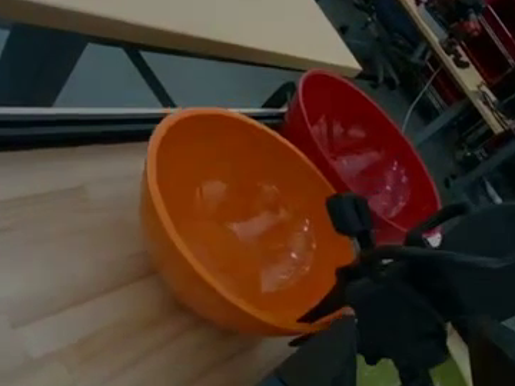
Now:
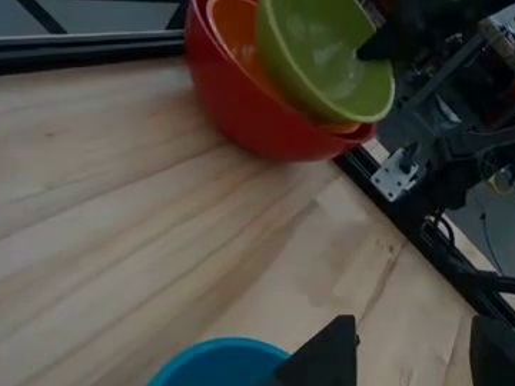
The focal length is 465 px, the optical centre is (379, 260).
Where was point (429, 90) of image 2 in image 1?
[478, 175]
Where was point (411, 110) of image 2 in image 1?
[459, 190]
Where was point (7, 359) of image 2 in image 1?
out of view
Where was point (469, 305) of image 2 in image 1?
out of view
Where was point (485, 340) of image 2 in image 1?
on the gripper
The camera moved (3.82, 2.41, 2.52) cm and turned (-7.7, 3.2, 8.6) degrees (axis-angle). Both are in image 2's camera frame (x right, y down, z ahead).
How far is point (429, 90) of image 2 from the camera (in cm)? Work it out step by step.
Same point in image 1: (478, 175)
Lens distortion: small
With the camera's turn undone = (478, 175) rotated by (7.7, -3.2, -8.6) degrees = (435, 97)
Shift in y = 97 − 90 = 7 px, too small to triangulate
Estimated depth ≈ 297.6 cm
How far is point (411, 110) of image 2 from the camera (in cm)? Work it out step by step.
Same point in image 1: (459, 190)
Lens distortion: small
With the camera's turn undone = (459, 190) rotated by (7.7, -3.2, -8.6) degrees = (418, 116)
Shift in x = 418 − 411 = 7 px, too small to triangulate
Estimated depth ≈ 312.2 cm
